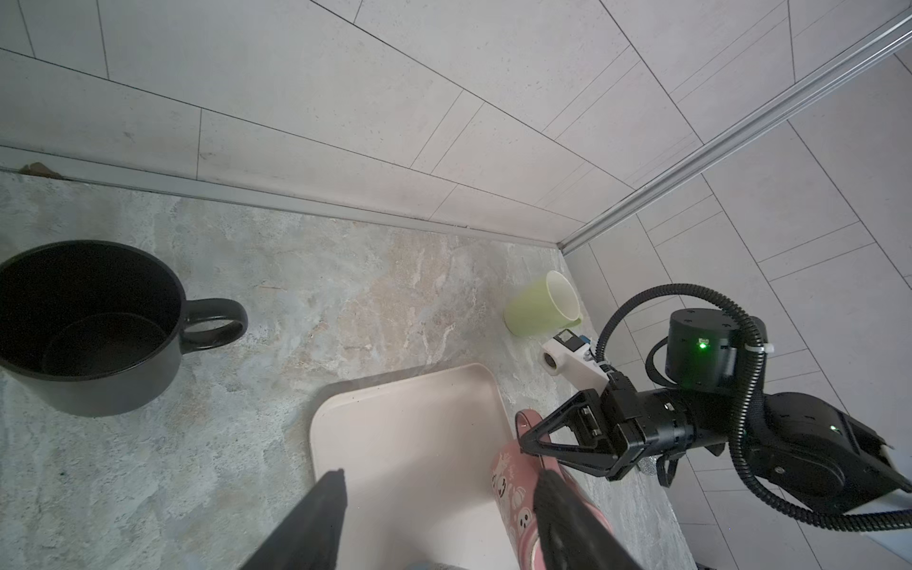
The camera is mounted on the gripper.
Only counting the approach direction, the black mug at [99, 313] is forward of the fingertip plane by 148 mm.
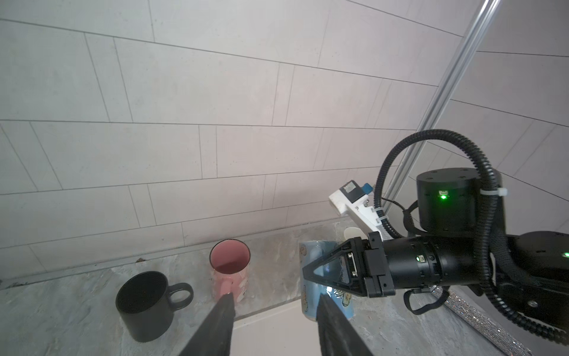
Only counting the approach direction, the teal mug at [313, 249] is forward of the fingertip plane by 167 mm.
